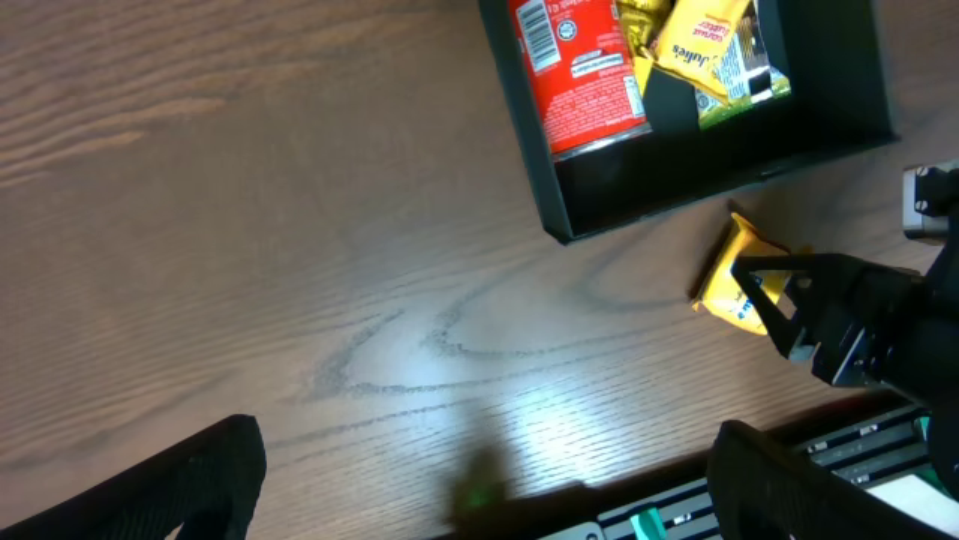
planar gripper move to the red can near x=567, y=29 (m; positive means left and up): [-0.046, 0.074]
TCP lateral offset to the yellow packet near x=724, y=299 (m; use signs: + is left): -0.173
the red can forward distance from tips along the gripper's pointing direction (m): 0.228
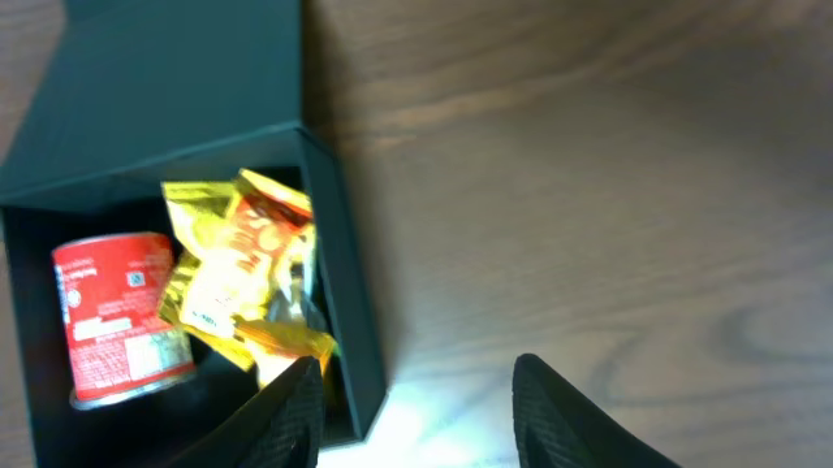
TCP lateral offset to the red can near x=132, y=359 (m; use signs: + is left): 0.170
the red can forward distance from tips along the gripper's pointing direction (m): 0.125
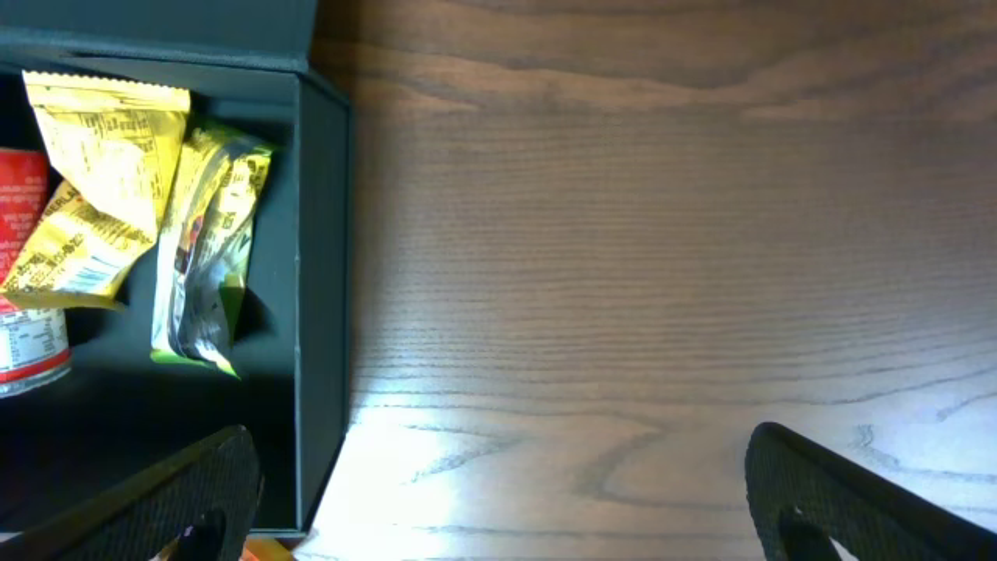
TCP lateral offset to the can (m; count left as positive): 0.196
the yellow-green snack packet near x=206, y=236 forward distance from tips along the gripper's pointing direction (m): 0.138
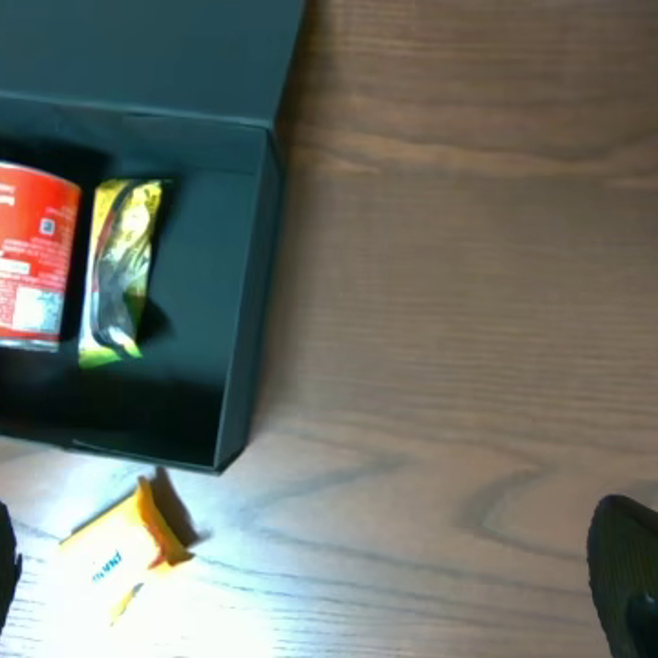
TCP lateral offset to the yellow biscuit packet near x=125, y=549 (m; positive means left): 0.101
the yellow-green snack packet near x=128, y=198 forward distance from tips along the gripper's pointing direction (m): 0.277
